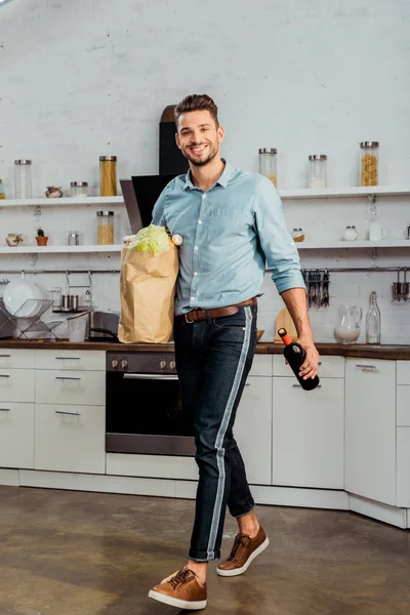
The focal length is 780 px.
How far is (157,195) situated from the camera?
4.73 meters

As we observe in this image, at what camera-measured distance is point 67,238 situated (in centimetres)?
525

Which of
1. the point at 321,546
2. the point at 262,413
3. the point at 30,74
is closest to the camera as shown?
the point at 321,546

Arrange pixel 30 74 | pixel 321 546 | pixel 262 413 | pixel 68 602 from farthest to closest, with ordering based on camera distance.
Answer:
pixel 30 74 → pixel 262 413 → pixel 321 546 → pixel 68 602

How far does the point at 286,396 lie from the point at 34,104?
8.91 feet

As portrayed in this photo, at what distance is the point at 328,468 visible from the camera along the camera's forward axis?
404 cm

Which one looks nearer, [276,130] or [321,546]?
[321,546]

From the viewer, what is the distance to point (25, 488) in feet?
15.0

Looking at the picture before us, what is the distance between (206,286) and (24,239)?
117 inches

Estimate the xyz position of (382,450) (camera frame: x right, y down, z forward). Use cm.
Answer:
(86, 69, 376)

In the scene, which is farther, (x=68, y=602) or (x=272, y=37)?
(x=272, y=37)

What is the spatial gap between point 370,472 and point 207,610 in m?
1.48

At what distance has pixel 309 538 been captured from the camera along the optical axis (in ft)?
11.6

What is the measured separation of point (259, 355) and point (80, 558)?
4.94ft

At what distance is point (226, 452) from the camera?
2678 mm

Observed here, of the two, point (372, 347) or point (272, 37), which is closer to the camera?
point (372, 347)

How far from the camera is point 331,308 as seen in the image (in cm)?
474

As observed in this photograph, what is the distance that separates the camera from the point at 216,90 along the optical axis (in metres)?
4.95

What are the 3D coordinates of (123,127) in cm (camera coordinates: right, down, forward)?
(-54, -118, 513)

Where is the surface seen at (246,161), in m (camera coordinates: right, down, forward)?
(0.26, -0.92, 4.90)

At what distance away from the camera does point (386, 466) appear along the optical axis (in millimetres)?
3727

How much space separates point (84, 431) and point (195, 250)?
2057mm

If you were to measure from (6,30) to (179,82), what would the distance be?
1.36 metres
